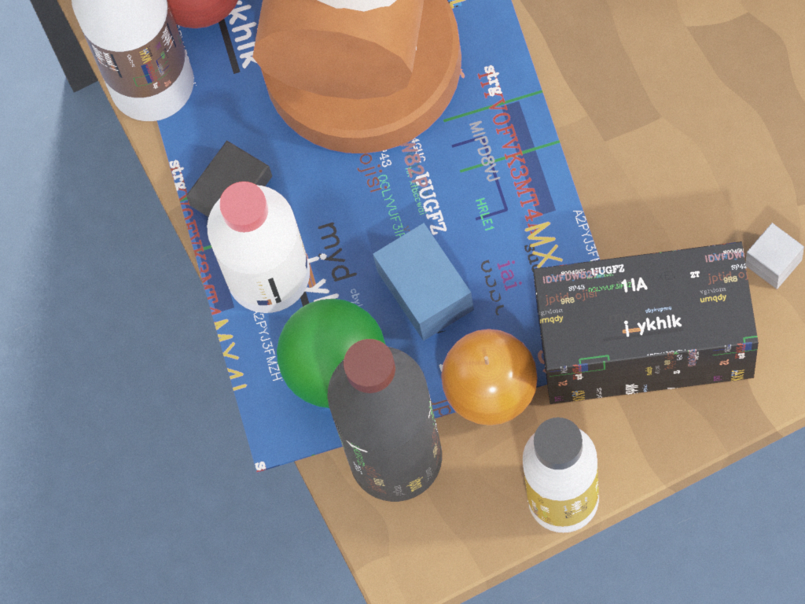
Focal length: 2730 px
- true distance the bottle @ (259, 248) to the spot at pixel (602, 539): 2.7 ft
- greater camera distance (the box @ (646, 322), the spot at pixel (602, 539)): the spot at pixel (602, 539)
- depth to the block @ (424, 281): 6.0 ft
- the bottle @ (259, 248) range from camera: 5.8 ft
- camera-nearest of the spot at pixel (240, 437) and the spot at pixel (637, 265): the spot at pixel (637, 265)
